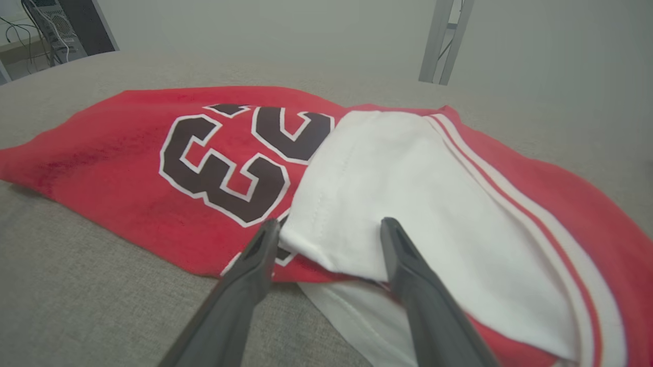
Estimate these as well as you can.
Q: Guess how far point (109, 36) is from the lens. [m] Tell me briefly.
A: The estimated depth of point (109, 36) from the camera is 0.788 meters.
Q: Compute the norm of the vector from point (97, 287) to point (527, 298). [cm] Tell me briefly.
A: The real-world distance between point (97, 287) and point (527, 298) is approximately 20.1 centimeters.
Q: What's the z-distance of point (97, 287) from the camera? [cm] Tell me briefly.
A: The z-distance from the camera to point (97, 287) is 13.1 centimeters.
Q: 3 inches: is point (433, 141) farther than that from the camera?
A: yes
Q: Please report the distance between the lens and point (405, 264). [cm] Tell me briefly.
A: Point (405, 264) is at a depth of 7.9 centimeters.
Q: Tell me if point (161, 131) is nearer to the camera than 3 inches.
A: no
